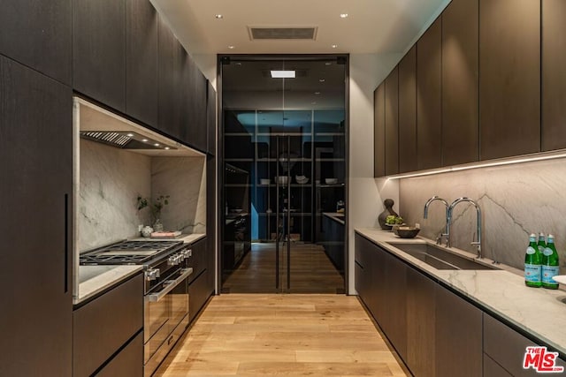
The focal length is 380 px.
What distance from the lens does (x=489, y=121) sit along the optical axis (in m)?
2.00

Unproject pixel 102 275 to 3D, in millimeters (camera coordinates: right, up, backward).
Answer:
(-950, -455, -1971)

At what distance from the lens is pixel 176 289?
2.96 metres

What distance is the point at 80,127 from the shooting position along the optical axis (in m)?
2.33

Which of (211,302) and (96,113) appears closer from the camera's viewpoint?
(96,113)

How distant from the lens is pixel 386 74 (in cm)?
478

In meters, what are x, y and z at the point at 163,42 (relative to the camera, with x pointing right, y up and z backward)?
(-0.86, 1.05, -2.69)

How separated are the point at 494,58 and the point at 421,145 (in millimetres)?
1191

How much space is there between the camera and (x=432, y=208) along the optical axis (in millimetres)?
3646

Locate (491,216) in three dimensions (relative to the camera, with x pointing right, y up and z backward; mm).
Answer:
(1428, -194, -2570)

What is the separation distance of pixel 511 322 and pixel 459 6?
1.94 m

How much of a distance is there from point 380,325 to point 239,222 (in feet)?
7.38

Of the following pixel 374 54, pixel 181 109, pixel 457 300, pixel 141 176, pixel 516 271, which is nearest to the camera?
pixel 457 300

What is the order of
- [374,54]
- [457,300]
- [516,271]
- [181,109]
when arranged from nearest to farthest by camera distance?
[457,300]
[516,271]
[181,109]
[374,54]

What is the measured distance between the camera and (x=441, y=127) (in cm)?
265

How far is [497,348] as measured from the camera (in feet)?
4.71

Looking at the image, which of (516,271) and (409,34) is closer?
(516,271)

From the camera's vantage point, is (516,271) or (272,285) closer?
(516,271)

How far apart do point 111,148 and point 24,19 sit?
81.0 inches

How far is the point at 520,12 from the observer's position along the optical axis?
1.74 meters

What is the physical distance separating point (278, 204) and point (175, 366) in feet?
8.12

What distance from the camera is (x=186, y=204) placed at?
4.18m

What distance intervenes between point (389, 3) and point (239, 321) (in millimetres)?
3363
